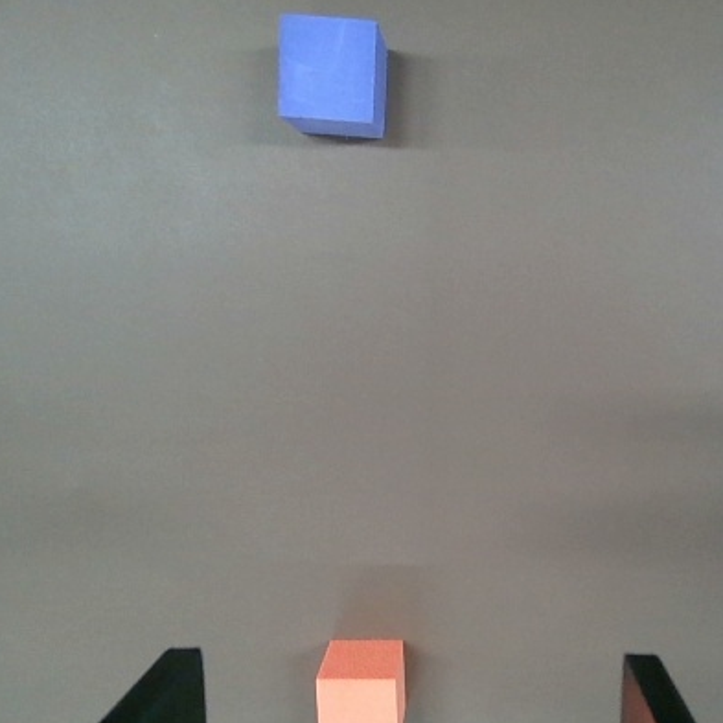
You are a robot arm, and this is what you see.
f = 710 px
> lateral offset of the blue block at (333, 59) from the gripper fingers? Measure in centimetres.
Roughly 7 cm to the left for the blue block at (333, 59).
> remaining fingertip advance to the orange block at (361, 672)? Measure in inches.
14 in ahead.
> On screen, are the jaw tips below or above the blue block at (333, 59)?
The jaw tips appear below the blue block at (333, 59) in the image.
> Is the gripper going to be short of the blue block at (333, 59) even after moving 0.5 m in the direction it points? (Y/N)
N.
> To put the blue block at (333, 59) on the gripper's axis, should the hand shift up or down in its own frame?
In the end effector's frame, pointing straight at the blue block at (333, 59) requires the gripper to move up.
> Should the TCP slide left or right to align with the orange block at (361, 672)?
Looks like left.
